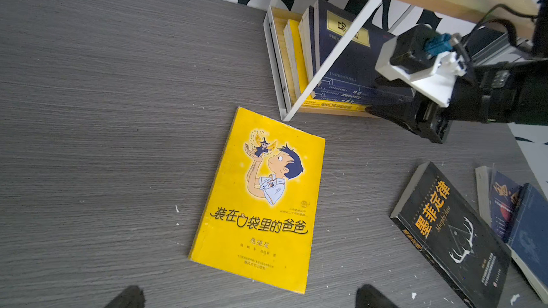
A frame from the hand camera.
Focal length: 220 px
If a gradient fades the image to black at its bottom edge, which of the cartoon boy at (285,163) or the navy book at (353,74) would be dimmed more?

the cartoon boy

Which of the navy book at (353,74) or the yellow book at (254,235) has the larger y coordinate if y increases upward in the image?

the navy book

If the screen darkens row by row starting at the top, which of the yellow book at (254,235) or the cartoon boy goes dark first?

the cartoon boy

